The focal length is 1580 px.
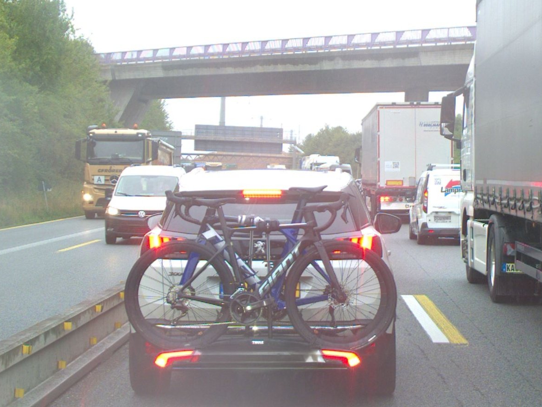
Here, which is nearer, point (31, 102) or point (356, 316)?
point (356, 316)

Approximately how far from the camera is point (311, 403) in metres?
9.47

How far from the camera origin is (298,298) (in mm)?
9503

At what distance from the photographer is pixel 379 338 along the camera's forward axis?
9656mm

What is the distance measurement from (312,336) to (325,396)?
366 millimetres

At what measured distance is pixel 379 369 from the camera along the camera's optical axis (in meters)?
9.48

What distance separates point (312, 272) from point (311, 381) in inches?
25.5

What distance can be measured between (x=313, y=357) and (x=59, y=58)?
71473 mm

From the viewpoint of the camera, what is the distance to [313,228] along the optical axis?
31.3ft

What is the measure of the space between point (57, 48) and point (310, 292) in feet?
235

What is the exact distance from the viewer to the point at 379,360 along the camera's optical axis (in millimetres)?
9644

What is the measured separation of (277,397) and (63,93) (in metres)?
65.6

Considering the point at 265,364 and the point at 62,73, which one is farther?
the point at 62,73

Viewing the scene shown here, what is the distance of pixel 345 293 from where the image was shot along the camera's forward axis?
9.53 metres

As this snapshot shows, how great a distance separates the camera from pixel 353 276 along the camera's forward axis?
10.1 m

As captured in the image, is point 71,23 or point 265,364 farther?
point 71,23

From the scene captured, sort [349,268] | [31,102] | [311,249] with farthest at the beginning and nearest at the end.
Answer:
[31,102], [349,268], [311,249]

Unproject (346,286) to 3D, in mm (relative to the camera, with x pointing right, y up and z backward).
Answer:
(453, -498, -9539)

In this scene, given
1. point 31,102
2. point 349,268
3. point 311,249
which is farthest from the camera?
point 31,102

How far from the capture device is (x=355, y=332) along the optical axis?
9.49 metres

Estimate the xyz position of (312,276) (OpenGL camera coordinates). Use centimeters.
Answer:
(25, -44, -954)

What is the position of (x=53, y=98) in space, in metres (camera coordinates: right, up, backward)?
(-10.00, 4.79, -73.20)

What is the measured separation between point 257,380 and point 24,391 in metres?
1.40
